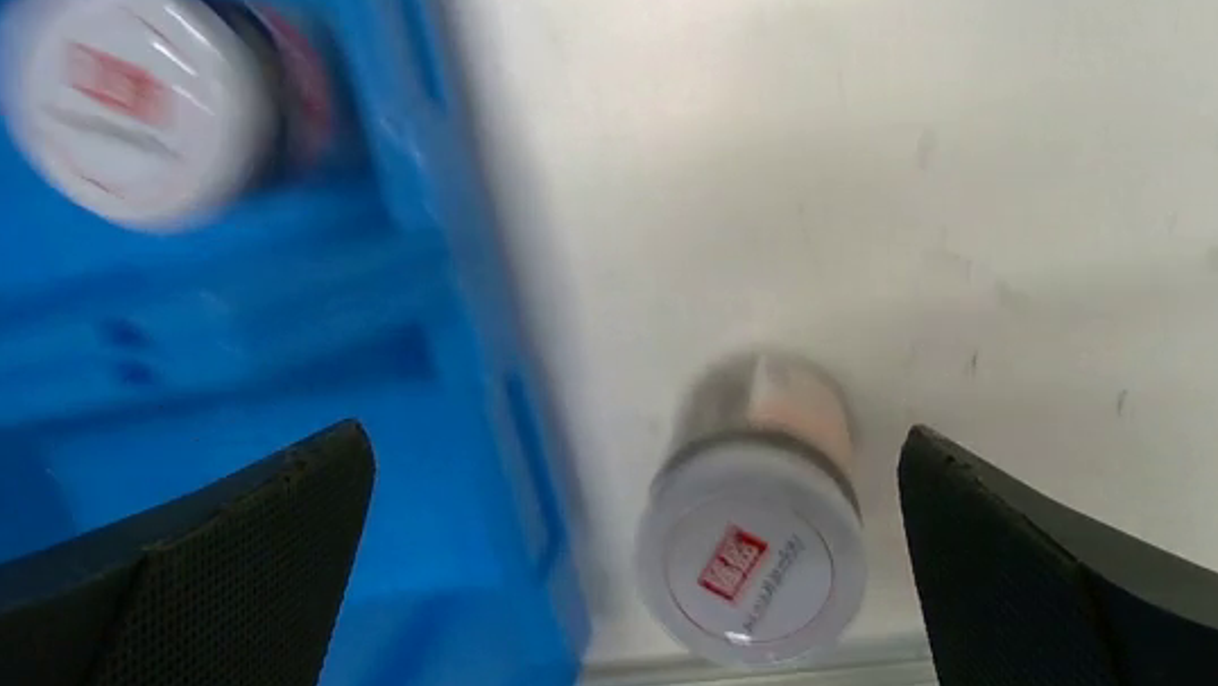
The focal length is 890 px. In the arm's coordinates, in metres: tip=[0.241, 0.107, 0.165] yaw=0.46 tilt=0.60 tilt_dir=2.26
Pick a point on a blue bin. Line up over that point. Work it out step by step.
Blue bin: at (123, 365)
Where the gripper would land: (726, 254)
Error right in the image ≈ -0.136 m
Error up in the image ≈ -0.009 m
Image right, in the arm's axes = (cos(yaw), sin(yaw)) = (cos(0.46), sin(0.46)) = (0.896, 0.444)
Image up, in the arm's axes = (-sin(yaw), cos(yaw)) = (-0.444, 0.896)
Move = error right · image right + error up · image up = -0.136 · (0.896, 0.444) + (-0.009) · (-0.444, 0.896) = (-0.118, -0.068) m
New position = tip + move = (0.241, 0.107) + (-0.118, -0.068) = (0.123, 0.039) m
Length of the move = √((-0.118)² + (-0.068)²) = 0.136 m
Lined up already (within 0.02 m)? 0.136 ≥ 0.02, so no
